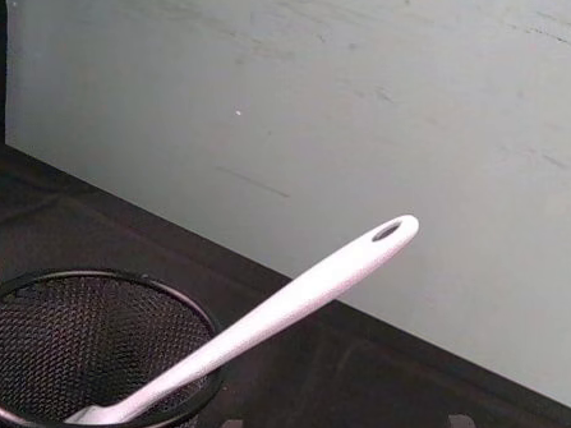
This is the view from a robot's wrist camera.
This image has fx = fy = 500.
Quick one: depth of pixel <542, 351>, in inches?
Around 27.2 inches.
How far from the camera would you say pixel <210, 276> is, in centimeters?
The camera is 40.7 centimeters from pixel <210, 276>.
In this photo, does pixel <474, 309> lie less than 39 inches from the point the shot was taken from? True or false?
true
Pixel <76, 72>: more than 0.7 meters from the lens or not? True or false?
true
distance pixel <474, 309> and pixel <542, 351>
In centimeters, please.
roughly 11.3 centimeters
